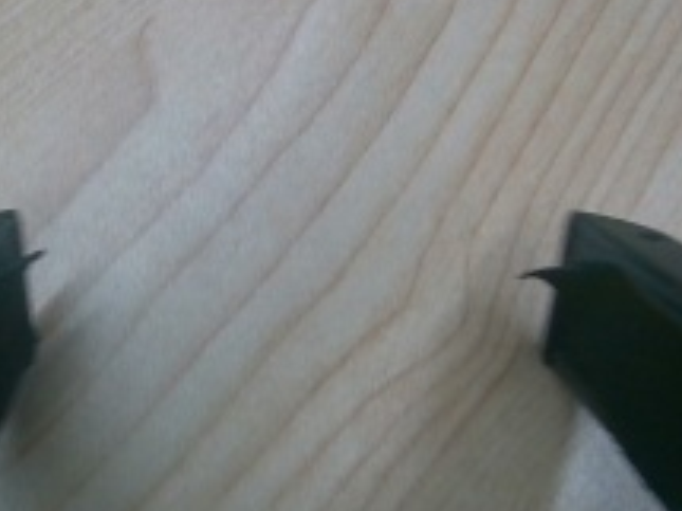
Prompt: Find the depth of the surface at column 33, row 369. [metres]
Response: Around 0.101 m.

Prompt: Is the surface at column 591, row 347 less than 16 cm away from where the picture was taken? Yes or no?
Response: yes

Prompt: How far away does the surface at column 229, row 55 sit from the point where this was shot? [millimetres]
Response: The surface at column 229, row 55 sits about 125 mm away.

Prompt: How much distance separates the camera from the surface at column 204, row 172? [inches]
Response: 4.6 in from the camera.

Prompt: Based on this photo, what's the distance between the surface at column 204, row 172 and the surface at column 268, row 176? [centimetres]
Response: Around 1.1 cm.

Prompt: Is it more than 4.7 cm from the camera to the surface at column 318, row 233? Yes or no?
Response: yes

